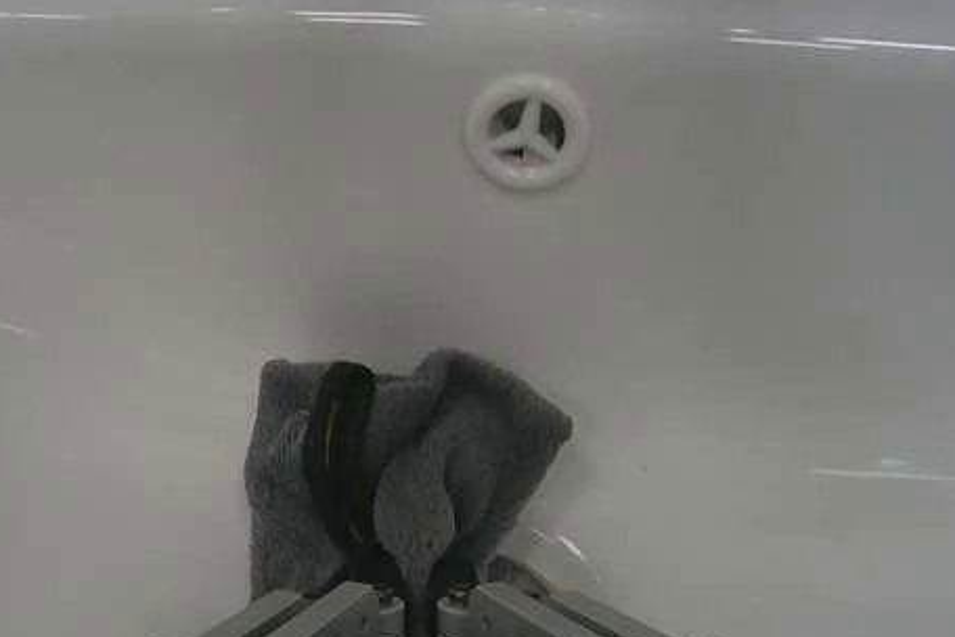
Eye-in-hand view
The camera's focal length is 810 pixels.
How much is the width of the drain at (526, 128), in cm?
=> 2.7 cm
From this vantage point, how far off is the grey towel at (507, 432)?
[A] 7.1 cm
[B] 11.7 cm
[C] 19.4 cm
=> C
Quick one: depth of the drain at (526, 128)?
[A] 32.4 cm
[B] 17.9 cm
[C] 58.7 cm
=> B
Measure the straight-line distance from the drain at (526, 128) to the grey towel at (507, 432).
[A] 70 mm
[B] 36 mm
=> A
